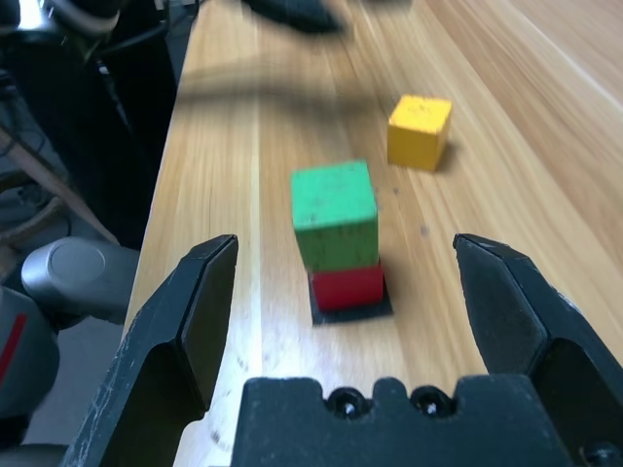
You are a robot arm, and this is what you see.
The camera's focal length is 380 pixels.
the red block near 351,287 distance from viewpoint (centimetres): 21.6
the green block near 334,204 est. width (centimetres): 3.8
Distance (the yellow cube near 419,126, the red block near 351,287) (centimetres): 13.3
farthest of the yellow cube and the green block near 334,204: yellow cube
